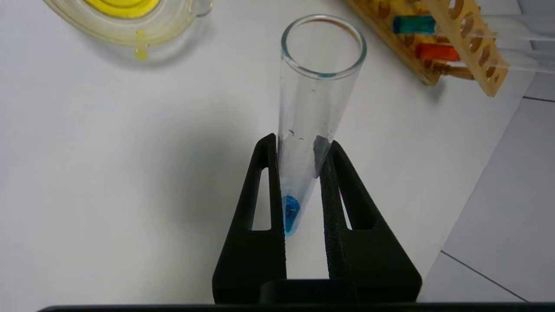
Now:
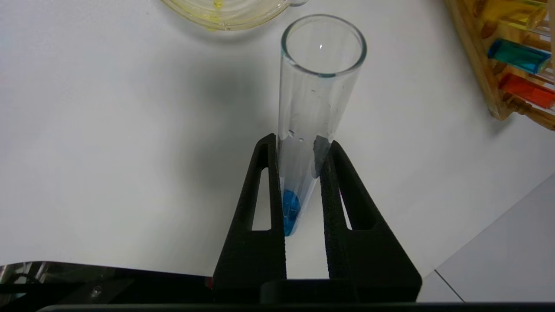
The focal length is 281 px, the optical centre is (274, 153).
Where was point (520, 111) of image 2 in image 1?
[443, 72]
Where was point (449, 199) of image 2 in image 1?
[421, 174]
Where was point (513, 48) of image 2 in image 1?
[412, 20]
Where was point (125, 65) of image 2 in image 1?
[63, 102]
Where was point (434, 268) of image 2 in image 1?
[438, 251]
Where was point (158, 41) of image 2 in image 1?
[90, 75]
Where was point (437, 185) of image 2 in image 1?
[403, 162]
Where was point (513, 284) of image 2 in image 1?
[512, 242]
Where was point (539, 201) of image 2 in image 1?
[504, 157]
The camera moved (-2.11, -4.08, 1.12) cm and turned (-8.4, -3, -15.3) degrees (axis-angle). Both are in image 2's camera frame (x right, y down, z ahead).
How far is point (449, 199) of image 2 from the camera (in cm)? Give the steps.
Match in image 1: (421, 174)
Lens distortion: small
Without the rotation = (421, 174) rotated by (8.4, 3, 15.3) degrees = (433, 174)
Shift in y = 174 − 199 = -25 px
Pixels from centre = 174 − 153 = 21 px
Depth = (focal length × move down − pixels from centre × move ahead) ÷ shift = (281 × (-4.08) − 21 × 1.12) ÷ (-25) = (-1146.48 − 23.52) ÷ (-25) = -1170 ÷ (-25) = 46.8 cm
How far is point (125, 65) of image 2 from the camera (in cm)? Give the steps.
Match in image 1: (63, 102)
Lens distortion: small
Without the rotation = (63, 102) rotated by (8.4, 3, 15.3) degrees = (101, 7)
Shift in y = 7 − 65 = -58 px
Pixels from centre = 7 − 153 = -146 px
Depth = (focal length × move down − pixels from centre × move ahead) ÷ shift = (281 × (-4.08) − (-146) × 1.12) ÷ (-58) = (-1146.48 − (-163.52)) ÷ (-58) = -982.96 ÷ (-58) = 16.9 cm
